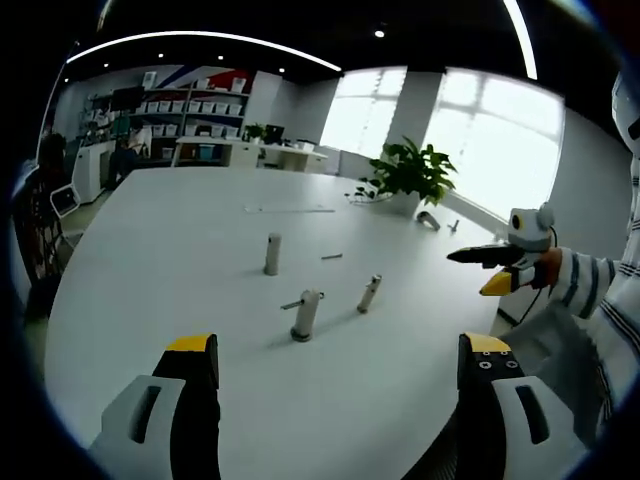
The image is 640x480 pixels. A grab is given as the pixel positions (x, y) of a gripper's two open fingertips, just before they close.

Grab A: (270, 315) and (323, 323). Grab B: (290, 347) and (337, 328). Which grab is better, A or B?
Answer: A

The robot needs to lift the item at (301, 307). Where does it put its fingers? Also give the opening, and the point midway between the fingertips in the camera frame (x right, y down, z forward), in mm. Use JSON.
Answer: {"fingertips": [[295, 296], [318, 335]], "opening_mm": 61, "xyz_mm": [-31, 78, 222]}

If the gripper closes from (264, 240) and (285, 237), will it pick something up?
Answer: No

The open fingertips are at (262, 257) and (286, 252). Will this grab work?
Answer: Yes

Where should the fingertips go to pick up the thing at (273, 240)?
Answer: [[259, 251], [285, 255]]

